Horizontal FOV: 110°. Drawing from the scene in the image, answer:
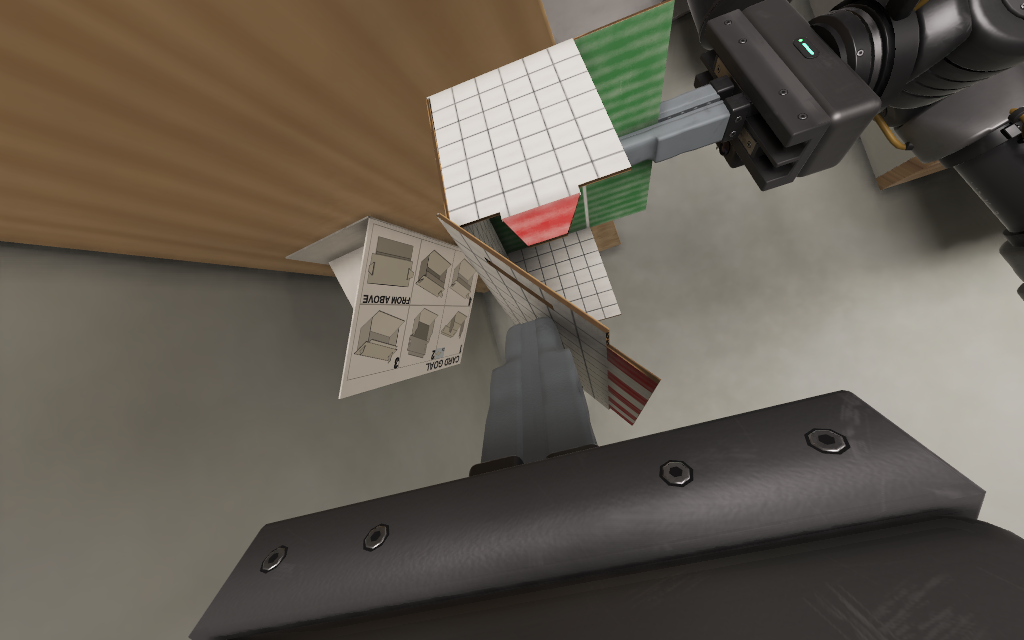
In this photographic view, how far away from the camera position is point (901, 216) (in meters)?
1.12

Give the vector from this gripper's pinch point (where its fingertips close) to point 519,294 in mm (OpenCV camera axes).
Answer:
(-7, -20, 3)

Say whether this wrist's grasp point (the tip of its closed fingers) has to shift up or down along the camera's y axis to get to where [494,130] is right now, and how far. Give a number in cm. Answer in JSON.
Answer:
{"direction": "up", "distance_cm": 9.9}

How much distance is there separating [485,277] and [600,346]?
7.6 centimetres

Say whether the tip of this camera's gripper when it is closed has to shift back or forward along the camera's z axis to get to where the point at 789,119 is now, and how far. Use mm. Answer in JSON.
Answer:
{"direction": "forward", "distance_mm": 45}

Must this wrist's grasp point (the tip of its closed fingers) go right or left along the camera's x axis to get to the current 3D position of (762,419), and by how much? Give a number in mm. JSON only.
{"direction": "right", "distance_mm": 30}

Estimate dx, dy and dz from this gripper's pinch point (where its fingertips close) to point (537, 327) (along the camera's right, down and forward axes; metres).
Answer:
(0.000, -0.006, -0.014)

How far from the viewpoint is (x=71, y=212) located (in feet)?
1.23

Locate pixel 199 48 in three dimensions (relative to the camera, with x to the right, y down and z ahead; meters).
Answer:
(-0.220, -0.191, 0.253)

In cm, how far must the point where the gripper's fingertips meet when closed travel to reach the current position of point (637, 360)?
133.7

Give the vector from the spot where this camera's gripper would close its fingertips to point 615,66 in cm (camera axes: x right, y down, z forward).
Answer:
(4.6, -14.7, 4.4)

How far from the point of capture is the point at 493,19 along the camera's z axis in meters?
0.29

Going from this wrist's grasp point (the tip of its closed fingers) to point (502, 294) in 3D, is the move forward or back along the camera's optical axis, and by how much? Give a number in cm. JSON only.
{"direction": "forward", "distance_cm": 3.5}

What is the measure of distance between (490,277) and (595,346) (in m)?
0.06

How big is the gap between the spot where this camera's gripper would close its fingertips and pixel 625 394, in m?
0.06

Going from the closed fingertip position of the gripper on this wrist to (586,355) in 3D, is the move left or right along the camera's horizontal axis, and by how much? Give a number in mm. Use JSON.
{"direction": "right", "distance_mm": 23}

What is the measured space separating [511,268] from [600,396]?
0.15 metres

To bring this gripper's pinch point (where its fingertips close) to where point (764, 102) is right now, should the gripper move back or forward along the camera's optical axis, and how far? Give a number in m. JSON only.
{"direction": "forward", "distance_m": 0.055}

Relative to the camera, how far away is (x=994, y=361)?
105.4 centimetres

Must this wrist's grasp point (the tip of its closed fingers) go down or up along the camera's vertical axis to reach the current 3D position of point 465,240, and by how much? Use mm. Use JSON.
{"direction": "up", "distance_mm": 41}
